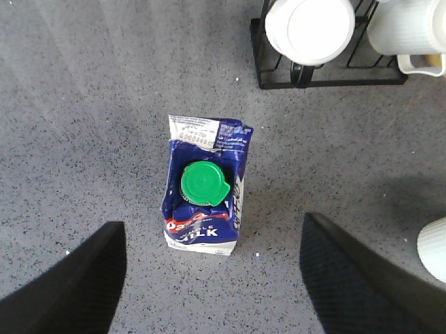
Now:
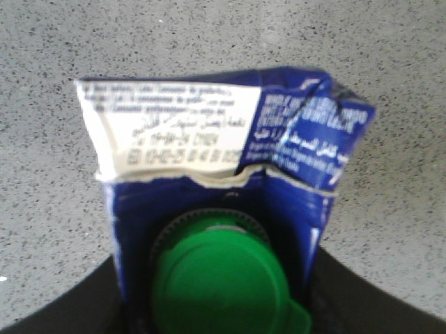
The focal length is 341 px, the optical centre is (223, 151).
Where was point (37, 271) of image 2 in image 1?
hidden
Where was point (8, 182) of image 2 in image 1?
[78, 202]
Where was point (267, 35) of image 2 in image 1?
hidden
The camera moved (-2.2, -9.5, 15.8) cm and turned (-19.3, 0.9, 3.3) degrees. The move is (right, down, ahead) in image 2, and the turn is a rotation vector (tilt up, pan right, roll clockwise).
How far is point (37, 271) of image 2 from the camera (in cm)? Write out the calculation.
Match in image 1: hidden, so can't triangulate
Depth ≈ 26.1 cm
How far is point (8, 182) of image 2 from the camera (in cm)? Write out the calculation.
Match in image 1: (78, 202)
Lens distortion: small
With the camera's turn undone = (78, 202) rotated by (19.3, -0.9, -3.3) degrees = (71, 95)
Parallax in y = 95 − 182 = -87 px
Pixels from centre = 95 − 151 = -56 px
Depth = (focal length × move down − pixels from centre × move ahead) ÷ parallax = (341 × (-9.5) − (-56) × 15.8) ÷ (-87) = (-3239.5 − (-884.8)) ÷ (-87) = -2354.7 ÷ (-87) = 27.1 cm
